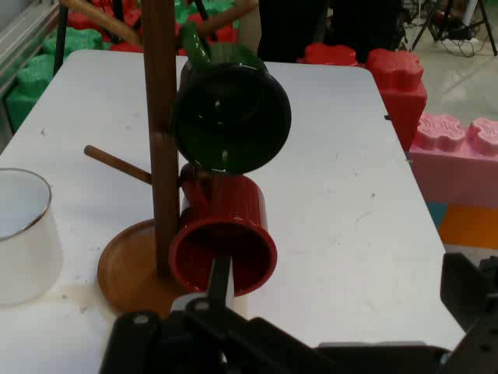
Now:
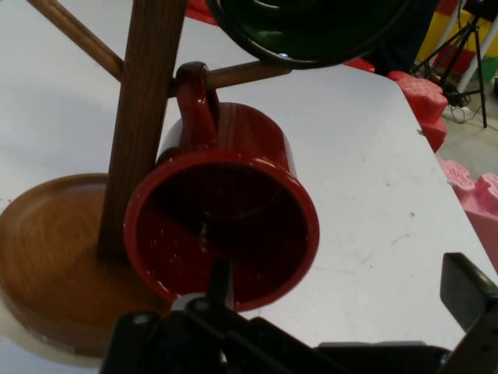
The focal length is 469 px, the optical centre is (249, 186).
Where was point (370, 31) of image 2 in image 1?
[270, 150]
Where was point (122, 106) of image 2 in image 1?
[154, 198]
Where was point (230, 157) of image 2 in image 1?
[216, 218]
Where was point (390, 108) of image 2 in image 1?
[361, 100]
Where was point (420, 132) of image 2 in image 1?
[387, 117]
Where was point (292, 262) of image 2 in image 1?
[267, 263]
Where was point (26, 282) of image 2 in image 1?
[122, 298]
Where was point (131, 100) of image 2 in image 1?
[158, 195]
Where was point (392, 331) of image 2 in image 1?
[352, 286]
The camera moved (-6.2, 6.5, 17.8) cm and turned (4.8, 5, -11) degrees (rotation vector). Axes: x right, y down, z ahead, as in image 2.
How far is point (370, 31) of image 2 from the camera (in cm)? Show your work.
Match in image 1: (270, 150)
Lens distortion: small
Without the rotation = (270, 150) rotated by (-4.8, -5, 11) degrees = (232, 190)
Shift in y = 190 - 31 = 159 px
Pixels from centre = 190 - 186 = 4 px
Depth = (focal length × move down - pixels from centre × move ahead) / shift = (469 × 6.5 - 4 × 17.8) / 159 = (3048.5 - 71.2) / 159 = 2977.3 / 159 = 18.7 cm
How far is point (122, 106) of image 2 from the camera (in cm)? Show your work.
Match in image 1: (154, 198)
Lens distortion: small
Without the rotation = (154, 198) rotated by (-4.8, -5, 11) degrees = (106, 215)
Shift in y = 215 - 106 = 109 px
Pixels from centre = 215 - 186 = 29 px
Depth = (focal length × move down - pixels from centre × move ahead) / shift = (469 × 6.5 - 29 × 17.8) / 109 = (3048.5 - 516.2) / 109 = 2532.3 / 109 = 23.2 cm
